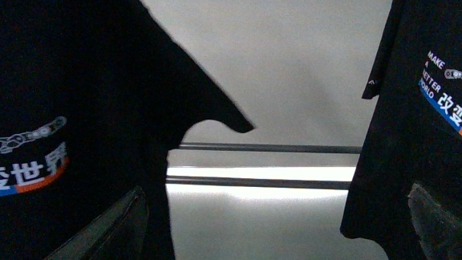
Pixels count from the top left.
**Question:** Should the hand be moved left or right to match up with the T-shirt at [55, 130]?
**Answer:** Left

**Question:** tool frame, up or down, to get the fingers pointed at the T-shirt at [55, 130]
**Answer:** Down

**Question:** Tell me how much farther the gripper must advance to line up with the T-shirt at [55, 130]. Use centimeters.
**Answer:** ~21.5 centimeters

